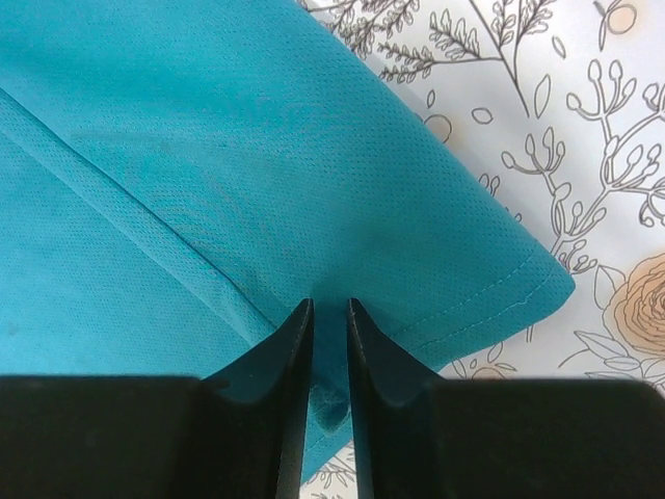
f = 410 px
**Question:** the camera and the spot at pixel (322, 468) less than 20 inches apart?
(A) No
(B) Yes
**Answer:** (B) Yes

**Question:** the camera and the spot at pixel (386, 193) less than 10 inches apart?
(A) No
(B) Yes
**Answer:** (B) Yes

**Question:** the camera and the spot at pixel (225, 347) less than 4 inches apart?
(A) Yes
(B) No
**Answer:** (B) No

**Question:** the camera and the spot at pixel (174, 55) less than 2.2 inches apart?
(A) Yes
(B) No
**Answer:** (B) No

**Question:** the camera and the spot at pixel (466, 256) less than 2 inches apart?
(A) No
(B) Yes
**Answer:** (A) No

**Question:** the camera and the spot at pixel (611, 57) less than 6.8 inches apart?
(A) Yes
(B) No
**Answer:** (A) Yes

